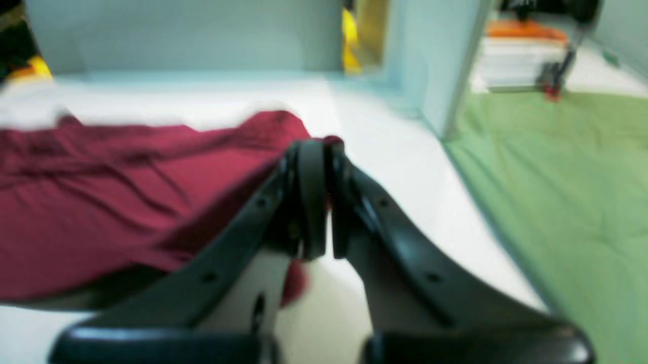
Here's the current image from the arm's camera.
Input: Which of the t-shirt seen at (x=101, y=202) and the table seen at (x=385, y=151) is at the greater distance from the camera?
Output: table
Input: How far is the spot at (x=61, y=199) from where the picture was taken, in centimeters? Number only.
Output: 36.5
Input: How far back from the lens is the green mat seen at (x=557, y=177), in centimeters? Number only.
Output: 42.0
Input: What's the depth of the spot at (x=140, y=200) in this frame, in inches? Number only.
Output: 14.4
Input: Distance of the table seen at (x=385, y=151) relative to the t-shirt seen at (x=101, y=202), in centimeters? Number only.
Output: 41.2
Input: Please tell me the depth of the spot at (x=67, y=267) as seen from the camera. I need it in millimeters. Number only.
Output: 294
